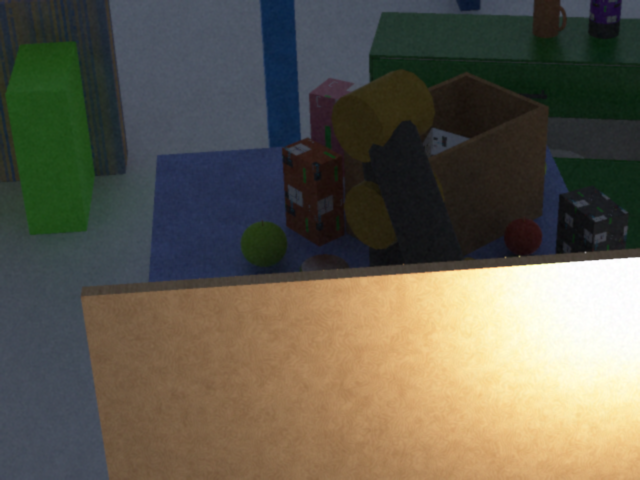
Input: How far into the scene is the box seen at <313, 191>, counting from the camera? (Unit: m) Roughly is fine. Digits only.
Output: 2.4
Input: Tell me whether the point at <522, 165> is closer to the camera than the point at <116, 153>. Answer yes or no.
Output: Yes.
Input: If you stretched a string from the point at <5, 273> straight to the box seen at <313, 191>, how long would it be? (Unit: m) Roughly is fine. Digits only.
Output: 1.8
Input: The point at <167, 422>: less than 0.9 meters from camera? Answer yes or no.
Output: No.
Input: Which is the more faraway one, the point at <5, 273> or the point at <339, 232>?
Output: point at <5, 273>
